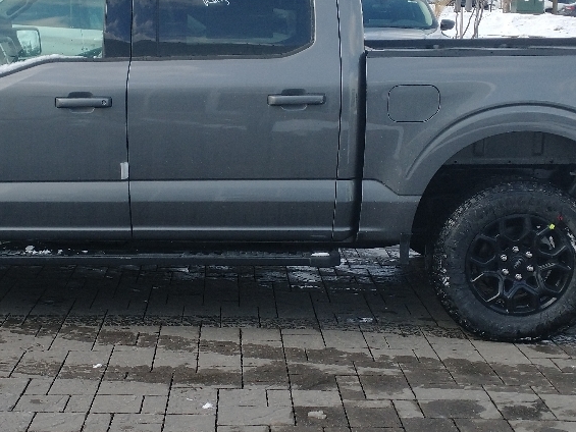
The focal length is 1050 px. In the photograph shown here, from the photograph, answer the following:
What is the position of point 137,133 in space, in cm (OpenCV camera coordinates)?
(-77, -42, 535)

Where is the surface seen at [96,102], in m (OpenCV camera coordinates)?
(-0.97, -0.58, 5.28)

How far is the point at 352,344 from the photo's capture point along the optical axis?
18.3 feet

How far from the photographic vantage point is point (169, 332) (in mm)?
5662

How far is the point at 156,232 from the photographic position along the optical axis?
550 cm

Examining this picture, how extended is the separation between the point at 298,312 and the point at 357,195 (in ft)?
3.11

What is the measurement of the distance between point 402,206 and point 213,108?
111cm

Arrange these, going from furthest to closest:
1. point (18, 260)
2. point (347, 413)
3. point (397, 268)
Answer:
point (397, 268), point (18, 260), point (347, 413)

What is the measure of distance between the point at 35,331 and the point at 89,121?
1198mm

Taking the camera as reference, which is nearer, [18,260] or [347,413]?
[347,413]

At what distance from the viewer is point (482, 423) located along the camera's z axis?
4.59m

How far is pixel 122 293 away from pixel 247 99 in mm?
1687

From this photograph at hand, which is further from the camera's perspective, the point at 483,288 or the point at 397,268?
the point at 397,268

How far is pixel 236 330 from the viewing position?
573cm

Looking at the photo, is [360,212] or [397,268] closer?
[360,212]

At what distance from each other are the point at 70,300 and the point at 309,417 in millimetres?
2190

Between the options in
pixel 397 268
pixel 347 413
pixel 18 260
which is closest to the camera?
pixel 347 413

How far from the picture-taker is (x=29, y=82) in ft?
17.4

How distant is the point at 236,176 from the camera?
5.44 metres

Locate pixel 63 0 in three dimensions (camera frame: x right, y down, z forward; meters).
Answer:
(-1.17, -1.13, 5.43)

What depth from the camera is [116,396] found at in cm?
474

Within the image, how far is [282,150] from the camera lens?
5.42 meters

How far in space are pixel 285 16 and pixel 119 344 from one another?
191 cm
